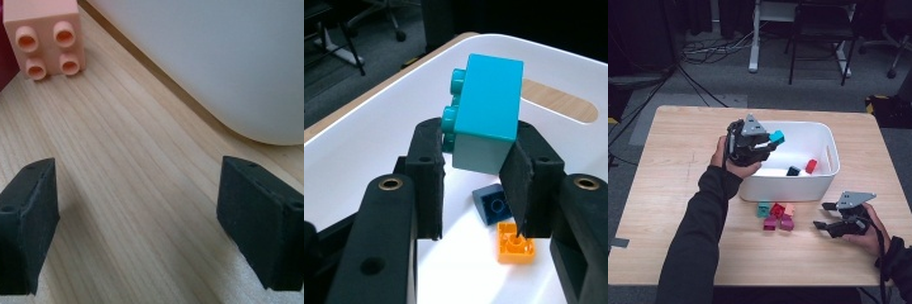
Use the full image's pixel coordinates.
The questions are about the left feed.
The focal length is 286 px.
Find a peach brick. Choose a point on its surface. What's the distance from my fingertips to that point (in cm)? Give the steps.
Where the fingertips would meet: at (137, 173), depth ≈ 11.2 cm
Peach brick: at (43, 36), depth ≈ 12.4 cm
Ahead = object depth - fingertip depth = 12.4 - 11.2 = 1.2 cm
Right of the fingertips ≈ -4.0 cm
Down from the fingertips ≈ -5.9 cm
Distance = sqrt(ahead^2 + right^2 + down^2) = sqrt(1.2^2 + (-4.0)^2 + (-5.9)^2) = 7.2 cm
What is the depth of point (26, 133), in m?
0.127
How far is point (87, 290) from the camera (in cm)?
9.4
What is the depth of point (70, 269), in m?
0.097
